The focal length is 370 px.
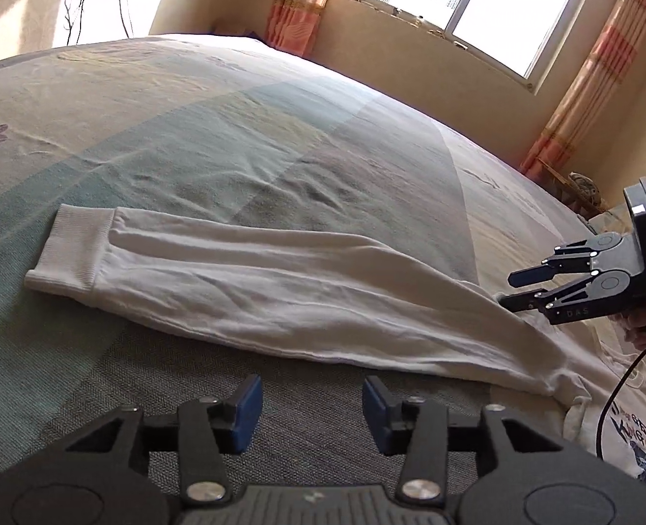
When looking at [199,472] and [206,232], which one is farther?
[206,232]

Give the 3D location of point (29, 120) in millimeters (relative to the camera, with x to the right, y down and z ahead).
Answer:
(-328, -173, 292)

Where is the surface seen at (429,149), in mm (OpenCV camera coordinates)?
(235, -253, 762)

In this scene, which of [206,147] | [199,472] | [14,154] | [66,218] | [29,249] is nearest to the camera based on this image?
[199,472]

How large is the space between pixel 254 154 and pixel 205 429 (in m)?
0.350

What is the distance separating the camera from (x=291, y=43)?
1997mm

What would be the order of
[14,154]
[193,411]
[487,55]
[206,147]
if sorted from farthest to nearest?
1. [487,55]
2. [206,147]
3. [14,154]
4. [193,411]

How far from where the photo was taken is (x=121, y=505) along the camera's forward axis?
47 millimetres

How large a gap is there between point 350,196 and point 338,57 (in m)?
2.194

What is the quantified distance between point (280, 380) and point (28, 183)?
0.255 meters

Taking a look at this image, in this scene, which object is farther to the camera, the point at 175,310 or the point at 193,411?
the point at 175,310

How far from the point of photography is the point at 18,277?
0.163m

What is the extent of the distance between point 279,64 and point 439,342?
996 millimetres

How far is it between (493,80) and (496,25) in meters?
0.425

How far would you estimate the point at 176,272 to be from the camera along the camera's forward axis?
0.684 ft

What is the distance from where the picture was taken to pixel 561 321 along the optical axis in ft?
0.834

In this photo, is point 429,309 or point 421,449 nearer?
point 421,449

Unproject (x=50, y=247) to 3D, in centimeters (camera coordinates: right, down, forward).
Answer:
(-16.7, -1.4, 18.0)

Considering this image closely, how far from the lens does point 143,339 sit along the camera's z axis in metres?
0.173

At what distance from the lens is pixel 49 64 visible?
1.470 feet

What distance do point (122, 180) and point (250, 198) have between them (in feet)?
0.372

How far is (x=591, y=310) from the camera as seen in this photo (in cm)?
23.5

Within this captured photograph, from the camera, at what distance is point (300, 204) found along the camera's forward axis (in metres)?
0.341
